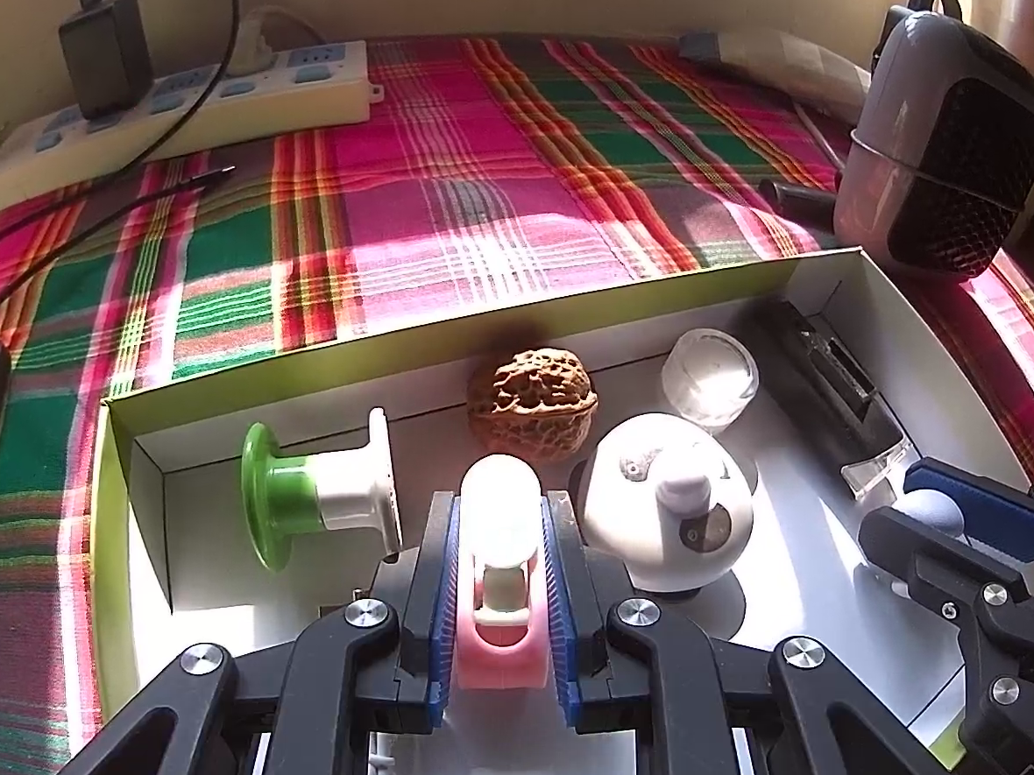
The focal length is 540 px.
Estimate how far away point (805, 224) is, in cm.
23.0
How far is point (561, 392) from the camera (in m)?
0.123
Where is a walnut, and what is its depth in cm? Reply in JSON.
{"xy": [530, 402], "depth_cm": 12.3}
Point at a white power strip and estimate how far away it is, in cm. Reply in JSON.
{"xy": [315, 86], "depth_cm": 23.4}
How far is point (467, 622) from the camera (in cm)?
9.5
